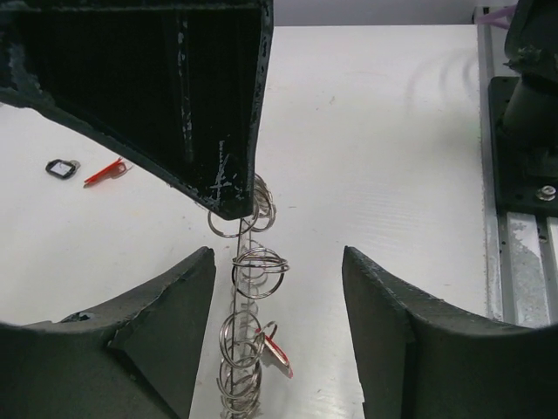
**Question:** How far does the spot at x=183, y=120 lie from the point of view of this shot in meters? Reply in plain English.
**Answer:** Along the camera's viewing axis, the spot at x=183, y=120 is 0.106 metres out.

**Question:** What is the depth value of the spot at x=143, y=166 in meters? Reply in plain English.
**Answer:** The z-distance from the camera to the spot at x=143, y=166 is 0.108 metres.

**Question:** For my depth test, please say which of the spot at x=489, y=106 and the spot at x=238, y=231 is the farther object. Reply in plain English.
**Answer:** Out of the spot at x=489, y=106 and the spot at x=238, y=231, the one further from the camera is the spot at x=489, y=106.

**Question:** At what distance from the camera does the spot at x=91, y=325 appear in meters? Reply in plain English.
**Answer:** Looking through the camera, the spot at x=91, y=325 is about 0.064 metres away.

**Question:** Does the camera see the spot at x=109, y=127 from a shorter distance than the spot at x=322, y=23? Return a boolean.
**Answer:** true

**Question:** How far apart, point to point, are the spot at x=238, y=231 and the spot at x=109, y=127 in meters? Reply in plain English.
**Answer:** Straight-line distance, the spot at x=238, y=231 to the spot at x=109, y=127: 0.226 metres.

